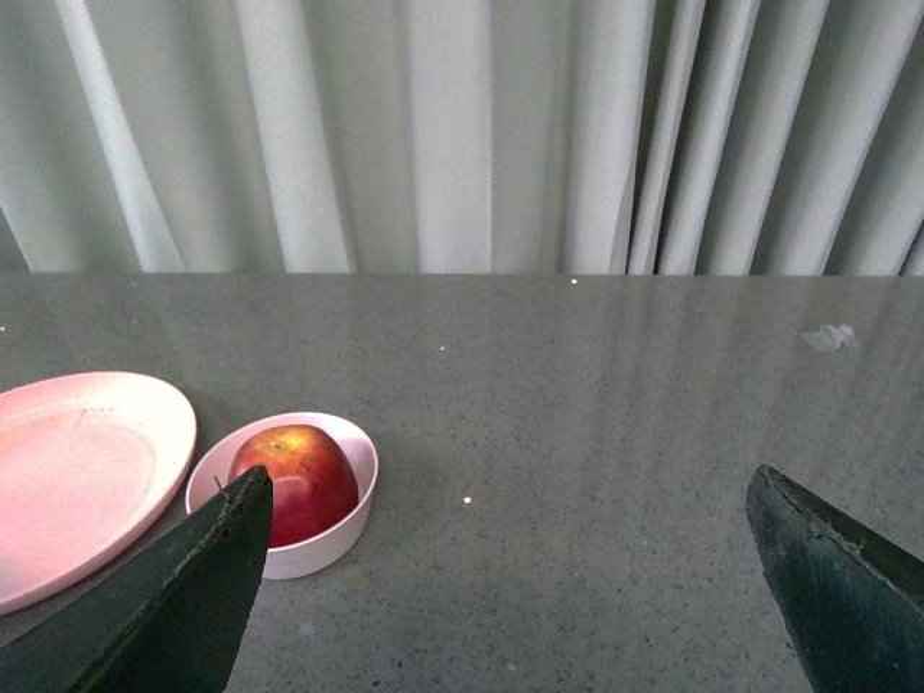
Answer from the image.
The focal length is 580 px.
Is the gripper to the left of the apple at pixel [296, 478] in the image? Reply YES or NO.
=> NO
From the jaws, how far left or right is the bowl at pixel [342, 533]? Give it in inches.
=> Should be 3.2 inches left.
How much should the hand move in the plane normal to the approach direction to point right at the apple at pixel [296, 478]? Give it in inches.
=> Move the gripper 4.2 inches left and 6.5 inches down.
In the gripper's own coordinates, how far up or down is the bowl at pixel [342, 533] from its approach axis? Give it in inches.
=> The up/down move of the end effector in its own frame that lines it up with the bowl at pixel [342, 533] is 7.7 inches down.
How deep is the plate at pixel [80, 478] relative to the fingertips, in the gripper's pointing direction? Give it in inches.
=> About 9.6 inches along the axis.
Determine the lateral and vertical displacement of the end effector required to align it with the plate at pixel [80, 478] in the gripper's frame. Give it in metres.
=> In the gripper's frame, pointing the fingers straight at the plate at pixel [80, 478] calls for a shift of 0.294 metres left and 0.223 metres down.
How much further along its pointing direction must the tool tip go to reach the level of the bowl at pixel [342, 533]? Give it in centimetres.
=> 16.8 centimetres ahead.
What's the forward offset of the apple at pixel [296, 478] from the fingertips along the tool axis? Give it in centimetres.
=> I'd say 18.0 centimetres.
